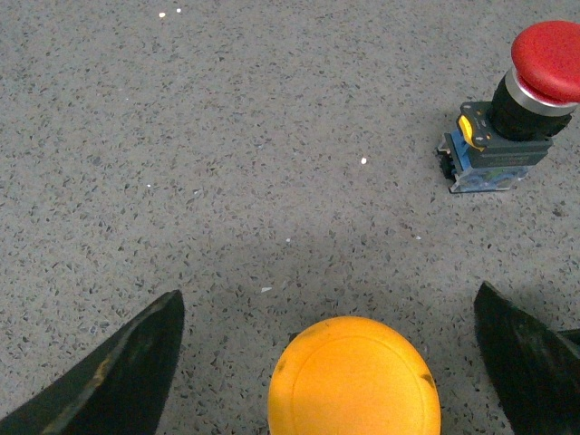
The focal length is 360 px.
<question>How far must the arm move sideways so the gripper is aligned with the red-capped button near (517, 109) (cm)? Leave out the unit. Use signs: + is left.</question>
<answer>-8.1</answer>
<question>From fingertips to the yellow button near (353, 379), what's the distance (cm)? Leave out the unit.</question>
<answer>2.8</answer>
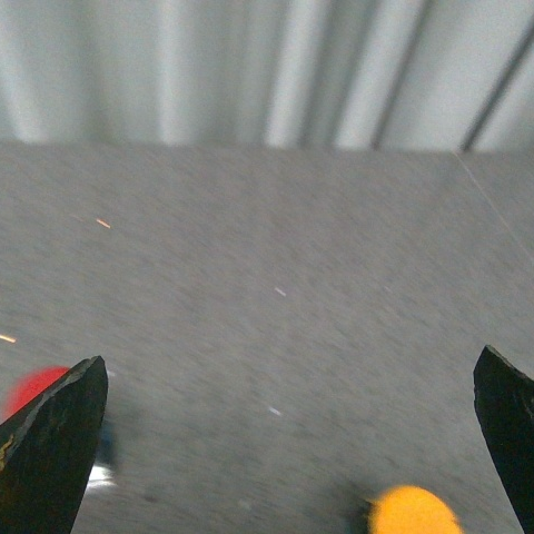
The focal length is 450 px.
<question>How far must the arm move sideways so the gripper is aligned with the yellow button near (409, 512) (cm)? Leave out the unit. Use signs: + is left.</question>
<answer>-6.4</answer>
